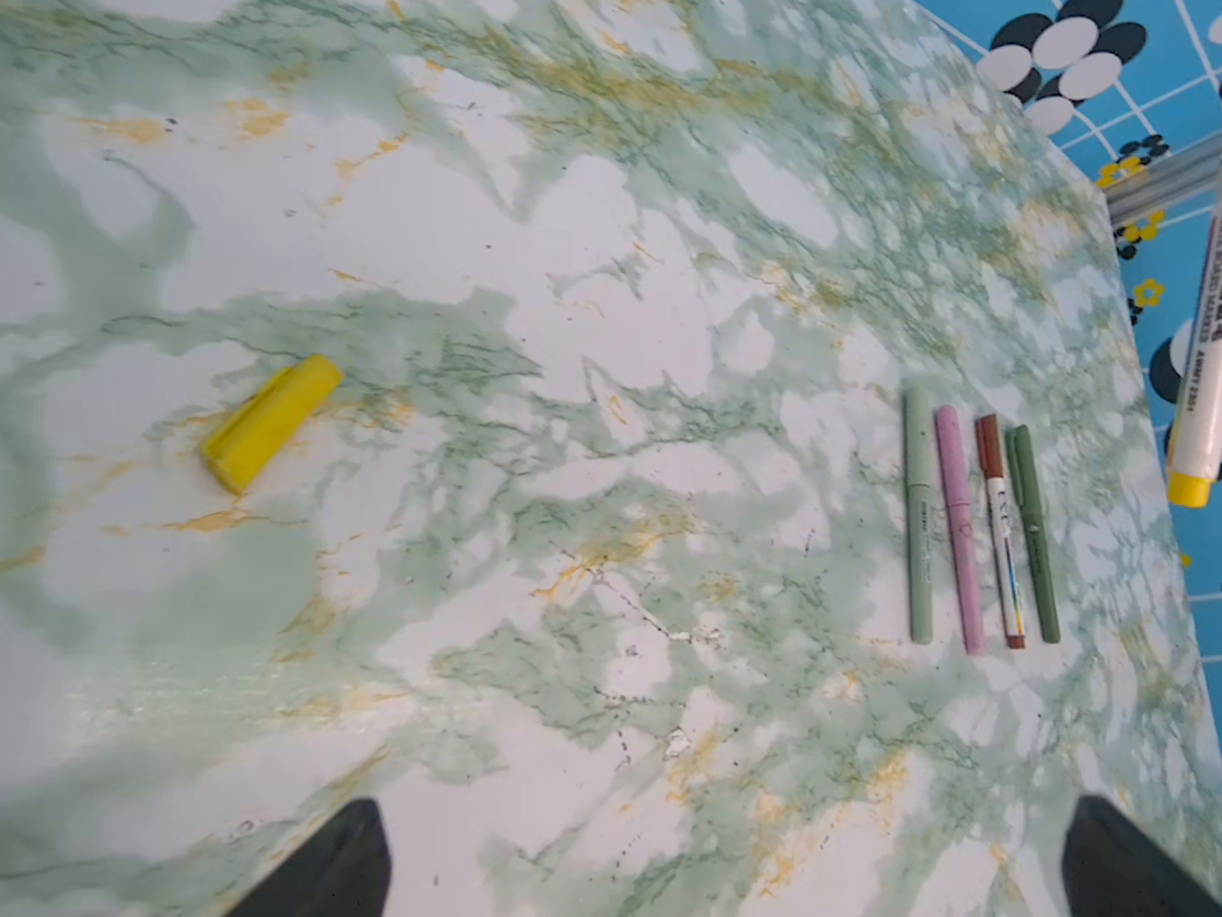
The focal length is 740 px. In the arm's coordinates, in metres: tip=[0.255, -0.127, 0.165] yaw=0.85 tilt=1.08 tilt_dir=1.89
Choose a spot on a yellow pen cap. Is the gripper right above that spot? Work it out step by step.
Yellow pen cap: pixel (256, 430)
Where the gripper would land: (325, 793)
Offset right in the picture ~ -0.036 m
Offset up in the picture ~ 0.084 m
Picture right, in the arm's axes = (cos(yaw), sin(yaw)) = (cos(0.85), sin(0.85)) = (0.660, 0.751)
Picture up, in the arm's axes = (-sin(yaw), cos(yaw)) = (-0.751, 0.660)
Move = offset right * picture right + offset up * picture up = -0.036 * (0.660, 0.751) + 0.084 * (-0.751, 0.660) = (-0.087, 0.028) m
Goal = tip + move = (0.255, -0.127) + (-0.087, 0.028) = (0.168, -0.099) m
Distance to move = sqrt((-0.087)**2 + 0.028**2) = 0.091 m
Lined up (within 0.02 m)? 0.091 >= 0.02, so no
